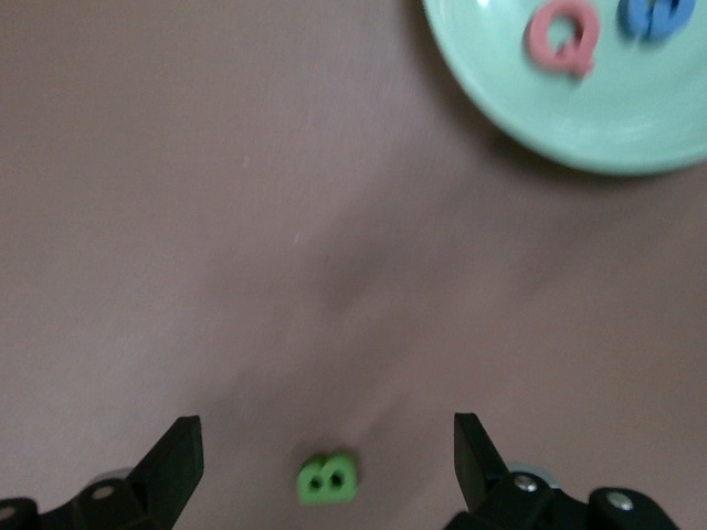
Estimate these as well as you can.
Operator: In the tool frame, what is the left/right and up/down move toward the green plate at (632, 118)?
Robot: Right 14.7 cm / up 12.7 cm
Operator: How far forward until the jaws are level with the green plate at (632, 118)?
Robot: 5.8 cm
